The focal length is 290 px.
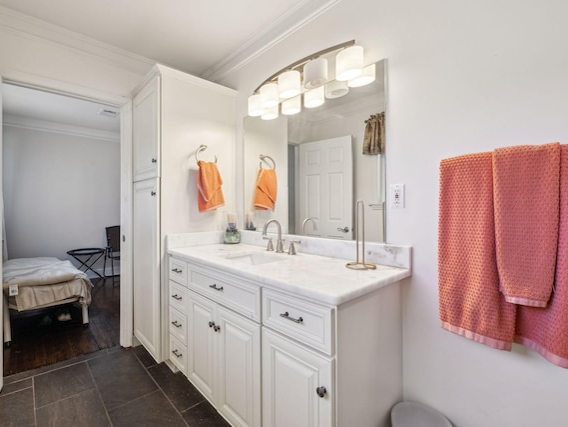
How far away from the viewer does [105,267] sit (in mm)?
4856

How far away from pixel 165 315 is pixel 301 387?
1373 millimetres

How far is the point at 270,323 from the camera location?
3.96 ft

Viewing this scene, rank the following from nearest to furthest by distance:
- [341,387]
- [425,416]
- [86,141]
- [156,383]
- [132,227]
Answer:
[341,387] → [425,416] → [156,383] → [132,227] → [86,141]

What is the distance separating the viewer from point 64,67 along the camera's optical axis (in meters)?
2.09

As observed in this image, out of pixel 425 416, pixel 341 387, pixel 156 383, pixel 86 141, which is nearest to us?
pixel 341 387

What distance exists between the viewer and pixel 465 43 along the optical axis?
1190mm

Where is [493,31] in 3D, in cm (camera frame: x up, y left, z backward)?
(72, -83, -112)

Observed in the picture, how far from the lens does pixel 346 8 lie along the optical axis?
1.61 metres

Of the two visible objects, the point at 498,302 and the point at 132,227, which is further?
the point at 132,227

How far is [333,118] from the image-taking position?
66.1 inches

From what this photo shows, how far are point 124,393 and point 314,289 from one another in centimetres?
159

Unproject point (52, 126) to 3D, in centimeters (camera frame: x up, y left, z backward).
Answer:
(129, 346, -428)

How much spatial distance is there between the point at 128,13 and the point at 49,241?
3920 mm

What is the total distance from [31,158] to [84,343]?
3.23 meters

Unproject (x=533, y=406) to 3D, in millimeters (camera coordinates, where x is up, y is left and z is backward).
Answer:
(-703, -910, -1037)

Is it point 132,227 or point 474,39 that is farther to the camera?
point 132,227

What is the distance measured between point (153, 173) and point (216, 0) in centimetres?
119

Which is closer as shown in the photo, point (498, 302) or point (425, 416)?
point (498, 302)

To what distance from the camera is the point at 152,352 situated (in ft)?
7.09

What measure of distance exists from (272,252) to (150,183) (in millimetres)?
1049

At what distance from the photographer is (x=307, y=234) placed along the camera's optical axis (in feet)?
6.03

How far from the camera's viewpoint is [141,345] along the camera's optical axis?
2.42m
